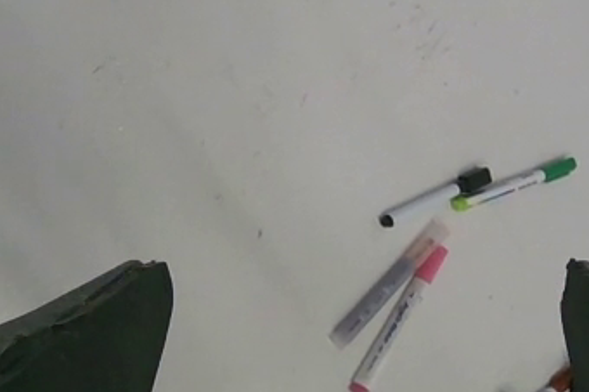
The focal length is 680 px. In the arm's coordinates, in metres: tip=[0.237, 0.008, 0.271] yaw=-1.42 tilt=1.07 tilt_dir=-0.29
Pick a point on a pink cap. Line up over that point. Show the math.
Pink cap: at (435, 261)
Going straight down, the gripper lands at: (66, 244)
Error right in the image ≈ 0.251 m
Error up in the image ≈ -0.015 m
Image right, in the arm's axes = (cos(yaw), sin(yaw)) = (cos(-1.42), sin(-1.42)) = (0.150, -0.989)
Image up, in the arm's axes = (-sin(yaw), cos(yaw)) = (0.989, 0.150)
Move = error right × image right + error up × image up = 0.251 × (0.150, -0.989) + (-0.015) × (0.989, 0.150) = (0.023, -0.250) m
Target = tip + move = (0.237, 0.008) + (0.023, -0.250) = (0.260, -0.242) m
Distance to move = √(0.023² + (-0.250)²) = 0.251 m
Already lined up (within 0.02 m)? 0.251 ≥ 0.02, so no
